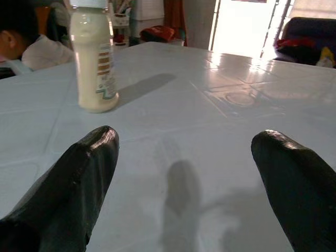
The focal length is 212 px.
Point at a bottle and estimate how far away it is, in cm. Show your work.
Location: (95, 63)
Endpoints: (75, 57), (112, 54)
Size in the image = √((112 − 75)² + (57 − 54)²) = 37 px
Physical size ≈ 3.9 cm
Distance from the camera = focal length × physical size ÷ size in the image = 212 × 3.9 ÷ 37 = 22.3 cm
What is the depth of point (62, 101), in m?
0.289
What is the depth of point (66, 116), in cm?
25.6
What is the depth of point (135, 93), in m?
0.332
